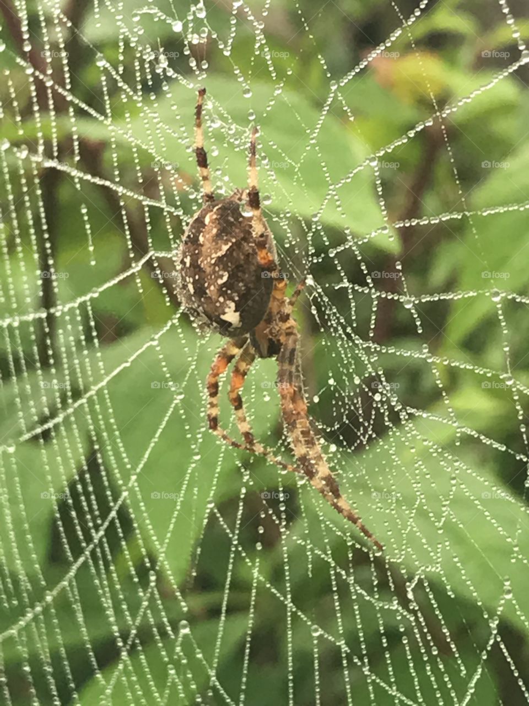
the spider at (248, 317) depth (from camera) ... 74 mm.
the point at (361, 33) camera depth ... 87 mm.
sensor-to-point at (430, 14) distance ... 87 mm.
